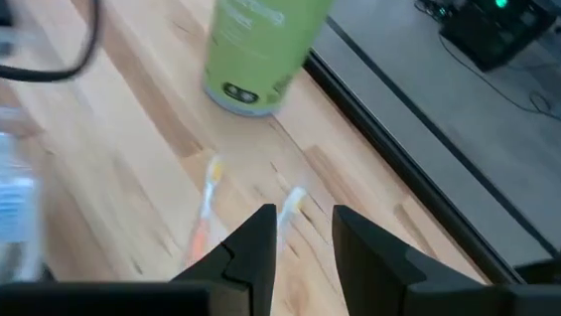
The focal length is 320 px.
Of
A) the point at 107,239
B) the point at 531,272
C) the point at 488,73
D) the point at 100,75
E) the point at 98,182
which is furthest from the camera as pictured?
the point at 488,73

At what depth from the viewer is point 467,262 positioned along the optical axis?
381mm

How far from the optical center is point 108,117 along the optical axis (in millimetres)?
325

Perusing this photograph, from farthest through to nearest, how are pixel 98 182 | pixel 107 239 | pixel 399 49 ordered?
pixel 399 49 > pixel 98 182 > pixel 107 239

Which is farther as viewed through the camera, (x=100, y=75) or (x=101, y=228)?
(x=100, y=75)

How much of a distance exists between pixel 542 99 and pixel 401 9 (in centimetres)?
136.3

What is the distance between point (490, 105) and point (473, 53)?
0.610 meters

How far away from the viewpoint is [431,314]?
50 millimetres

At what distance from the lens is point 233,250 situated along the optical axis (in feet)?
0.232

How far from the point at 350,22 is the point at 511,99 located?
4.569 feet

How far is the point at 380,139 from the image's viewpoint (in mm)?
420

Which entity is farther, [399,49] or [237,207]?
[399,49]

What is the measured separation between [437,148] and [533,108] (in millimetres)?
1252

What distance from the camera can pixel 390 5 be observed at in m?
2.645

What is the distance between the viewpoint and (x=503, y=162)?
6.758 ft

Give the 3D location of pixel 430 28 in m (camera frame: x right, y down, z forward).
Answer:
(1.229, -1.062, 2.670)

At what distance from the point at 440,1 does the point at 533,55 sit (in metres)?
1.023

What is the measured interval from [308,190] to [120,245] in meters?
0.194

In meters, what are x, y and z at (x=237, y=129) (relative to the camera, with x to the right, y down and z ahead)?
(-0.049, -0.032, 0.371)

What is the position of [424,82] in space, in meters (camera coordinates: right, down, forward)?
(0.987, -0.513, 2.232)

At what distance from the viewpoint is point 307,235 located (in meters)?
0.332

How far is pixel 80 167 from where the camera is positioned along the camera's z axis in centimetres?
29.1
